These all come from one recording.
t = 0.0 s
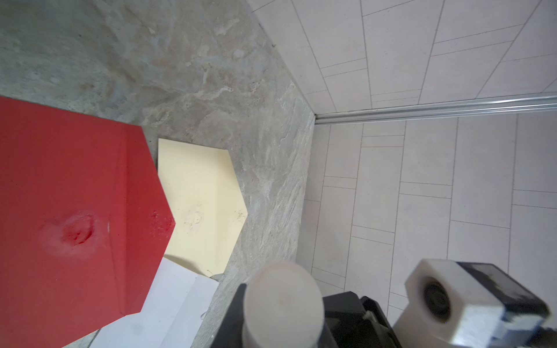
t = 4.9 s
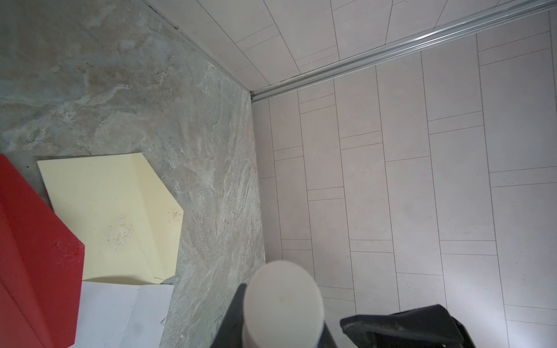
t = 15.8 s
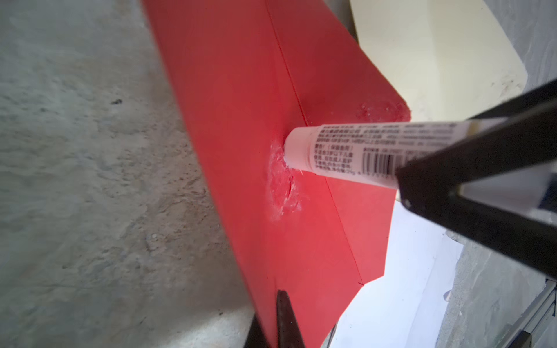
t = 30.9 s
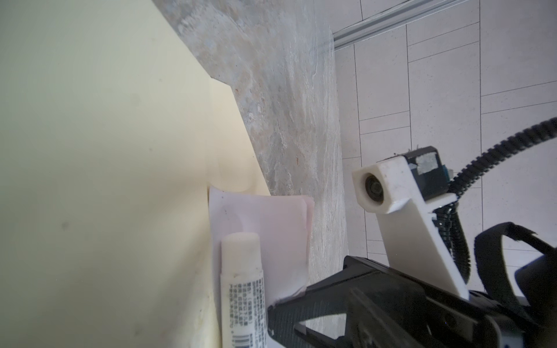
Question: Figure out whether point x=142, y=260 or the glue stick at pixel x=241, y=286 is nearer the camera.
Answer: point x=142, y=260

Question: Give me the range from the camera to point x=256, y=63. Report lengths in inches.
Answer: about 6.8 inches

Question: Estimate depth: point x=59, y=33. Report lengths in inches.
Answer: about 2.5 inches

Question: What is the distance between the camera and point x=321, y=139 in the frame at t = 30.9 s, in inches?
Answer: about 13.8 inches

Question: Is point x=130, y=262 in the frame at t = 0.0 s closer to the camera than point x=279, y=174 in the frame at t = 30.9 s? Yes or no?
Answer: no

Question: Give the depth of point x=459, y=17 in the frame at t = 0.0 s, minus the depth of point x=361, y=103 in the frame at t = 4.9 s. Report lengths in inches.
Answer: -11.4 inches

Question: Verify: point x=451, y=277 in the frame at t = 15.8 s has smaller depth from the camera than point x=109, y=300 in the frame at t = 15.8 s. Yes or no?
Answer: no

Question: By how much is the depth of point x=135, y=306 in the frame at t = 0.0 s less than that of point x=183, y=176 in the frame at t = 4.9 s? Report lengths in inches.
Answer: 7.0 inches

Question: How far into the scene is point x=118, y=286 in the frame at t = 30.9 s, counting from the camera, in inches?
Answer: about 2.9 inches

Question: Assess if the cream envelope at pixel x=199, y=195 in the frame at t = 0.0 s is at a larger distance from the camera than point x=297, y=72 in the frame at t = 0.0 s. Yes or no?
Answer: no

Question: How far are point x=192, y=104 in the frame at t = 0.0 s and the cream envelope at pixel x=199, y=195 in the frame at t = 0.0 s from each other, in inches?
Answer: about 5.3 inches

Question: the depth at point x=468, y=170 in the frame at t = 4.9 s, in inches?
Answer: about 21.8 inches

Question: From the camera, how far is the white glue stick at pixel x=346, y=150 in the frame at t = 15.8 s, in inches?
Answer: about 3.4 inches

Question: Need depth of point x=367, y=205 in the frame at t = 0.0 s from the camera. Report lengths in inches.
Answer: about 27.2 inches

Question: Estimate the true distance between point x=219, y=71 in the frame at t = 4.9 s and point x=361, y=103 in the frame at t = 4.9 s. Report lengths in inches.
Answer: about 18.6 inches

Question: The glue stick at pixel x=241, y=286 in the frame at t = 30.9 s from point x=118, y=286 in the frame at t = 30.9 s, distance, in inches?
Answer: about 2.2 inches

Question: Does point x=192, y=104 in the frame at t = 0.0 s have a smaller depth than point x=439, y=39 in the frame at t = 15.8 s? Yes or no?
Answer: no

